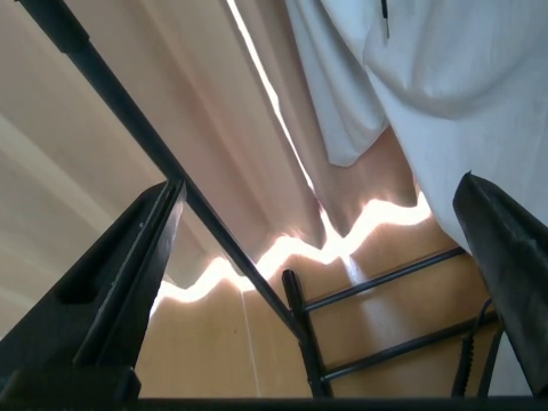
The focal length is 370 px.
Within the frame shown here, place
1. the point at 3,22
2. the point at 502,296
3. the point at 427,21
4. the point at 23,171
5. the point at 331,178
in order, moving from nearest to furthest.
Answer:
the point at 502,296 → the point at 427,21 → the point at 3,22 → the point at 23,171 → the point at 331,178

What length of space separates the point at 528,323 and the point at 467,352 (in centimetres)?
69.2

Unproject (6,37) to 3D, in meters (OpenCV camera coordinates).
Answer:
(-0.300, -0.190, 0.429)

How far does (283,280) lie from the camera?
2.915 ft

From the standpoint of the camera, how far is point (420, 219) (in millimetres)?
871

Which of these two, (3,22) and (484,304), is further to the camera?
(484,304)

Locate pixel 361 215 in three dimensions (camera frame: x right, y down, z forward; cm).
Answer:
(22.1, 2.4, 92.0)

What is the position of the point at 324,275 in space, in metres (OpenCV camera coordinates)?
(0.123, 0.167, 0.879)

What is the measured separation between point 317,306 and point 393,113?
20.76 inches

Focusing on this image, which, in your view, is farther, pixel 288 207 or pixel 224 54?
pixel 288 207

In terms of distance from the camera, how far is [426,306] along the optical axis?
0.761 metres

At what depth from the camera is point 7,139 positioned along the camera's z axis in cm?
53.3

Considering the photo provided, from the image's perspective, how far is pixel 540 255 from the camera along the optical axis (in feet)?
0.363

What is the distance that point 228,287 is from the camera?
938mm

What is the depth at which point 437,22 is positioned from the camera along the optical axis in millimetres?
299

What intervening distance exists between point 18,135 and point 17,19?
166 mm

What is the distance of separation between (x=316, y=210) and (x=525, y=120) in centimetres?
56.2

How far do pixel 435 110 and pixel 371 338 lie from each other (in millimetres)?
537

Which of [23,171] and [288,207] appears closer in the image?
[23,171]

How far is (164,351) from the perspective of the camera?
89.5 cm

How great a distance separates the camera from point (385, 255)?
854 millimetres

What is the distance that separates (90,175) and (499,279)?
2.006ft

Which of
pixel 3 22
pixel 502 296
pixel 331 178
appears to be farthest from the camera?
pixel 331 178
